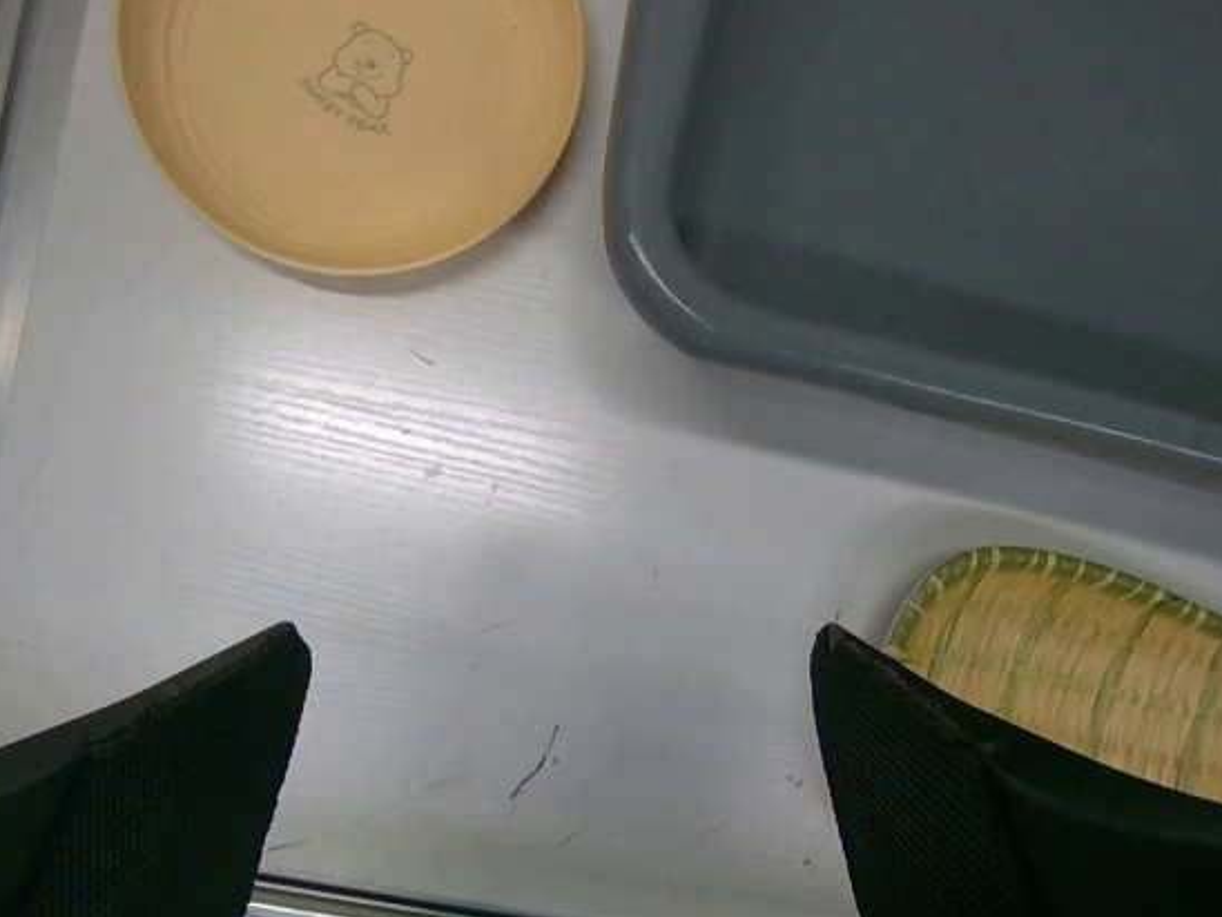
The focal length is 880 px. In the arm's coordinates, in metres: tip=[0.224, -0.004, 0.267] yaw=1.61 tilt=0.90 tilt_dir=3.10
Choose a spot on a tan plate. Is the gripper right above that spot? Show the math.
Tan plate: at (369, 132)
Where the gripper would land: (522, 579)
Gap right in the image ~ -0.070 m
Gap up in the image ~ 0.201 m
Image right, in the arm's axes = (cos(yaw), sin(yaw)) = (cos(1.61), sin(1.61)) = (-0.039, 0.999)
Image up, in the arm's axes = (-sin(yaw), cos(yaw)) = (-0.999, -0.039)
Move = gap right * image right + gap up * image up = -0.070 * (-0.039, 0.999) + 0.201 * (-0.999, -0.039) = (-0.198, -0.078) m
Target = tip + move = (0.224, -0.004) + (-0.198, -0.078) = (0.026, -0.082) m
Distance to move = sqrt((-0.198)**2 + (-0.078)**2) = 0.213 m
Lined up (within 0.02 m)? 0.213 >= 0.02, so no
